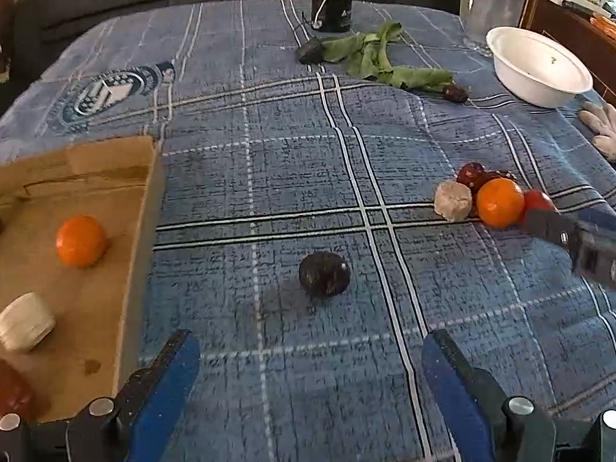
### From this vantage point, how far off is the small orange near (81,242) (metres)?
0.174 m

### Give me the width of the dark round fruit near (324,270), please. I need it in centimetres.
2.7 cm

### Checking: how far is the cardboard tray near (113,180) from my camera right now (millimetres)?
225 mm

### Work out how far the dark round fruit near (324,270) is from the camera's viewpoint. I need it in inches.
7.1 in

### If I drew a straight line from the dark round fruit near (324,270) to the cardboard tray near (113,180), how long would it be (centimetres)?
16.7 cm

